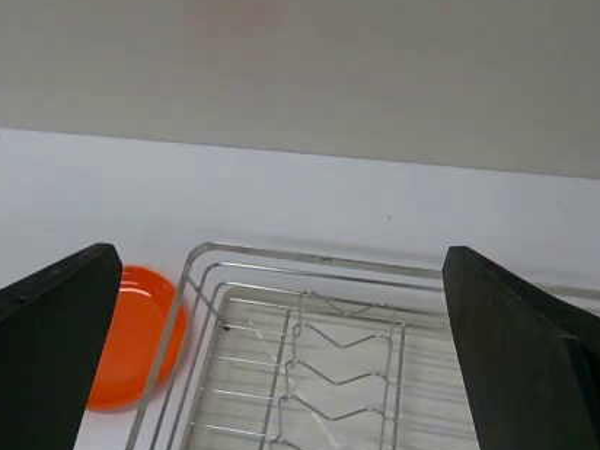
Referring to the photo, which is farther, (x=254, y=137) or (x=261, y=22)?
(x=254, y=137)

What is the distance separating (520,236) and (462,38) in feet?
0.785

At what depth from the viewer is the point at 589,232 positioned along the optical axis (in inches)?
25.29

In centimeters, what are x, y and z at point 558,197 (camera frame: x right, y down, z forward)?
(30.4, -3.3, 66.9)

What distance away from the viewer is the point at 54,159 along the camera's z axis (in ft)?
2.418

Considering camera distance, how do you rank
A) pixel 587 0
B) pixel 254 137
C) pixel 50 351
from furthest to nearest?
1. pixel 254 137
2. pixel 587 0
3. pixel 50 351

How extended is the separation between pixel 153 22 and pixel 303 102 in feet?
0.591

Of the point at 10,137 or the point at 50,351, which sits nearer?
the point at 50,351

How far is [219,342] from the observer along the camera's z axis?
57.8 cm

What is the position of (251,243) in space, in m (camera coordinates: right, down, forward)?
(-0.056, 0.021, 0.657)

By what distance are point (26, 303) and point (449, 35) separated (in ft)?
1.661

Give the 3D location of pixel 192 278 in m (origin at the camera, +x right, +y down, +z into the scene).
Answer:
(-0.117, 0.058, 0.634)

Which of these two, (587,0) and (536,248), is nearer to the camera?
(587,0)

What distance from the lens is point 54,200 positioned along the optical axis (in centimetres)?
70.3

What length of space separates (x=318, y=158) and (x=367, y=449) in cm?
35.1

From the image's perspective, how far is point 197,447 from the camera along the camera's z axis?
0.520 meters

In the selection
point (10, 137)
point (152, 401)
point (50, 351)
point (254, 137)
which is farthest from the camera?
point (10, 137)

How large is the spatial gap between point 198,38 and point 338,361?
13.85 inches

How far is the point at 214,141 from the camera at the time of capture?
0.723 m

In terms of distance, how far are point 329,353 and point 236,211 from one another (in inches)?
8.15

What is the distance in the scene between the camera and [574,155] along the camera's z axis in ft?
2.144

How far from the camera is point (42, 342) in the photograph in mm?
109

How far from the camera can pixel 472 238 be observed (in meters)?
0.645
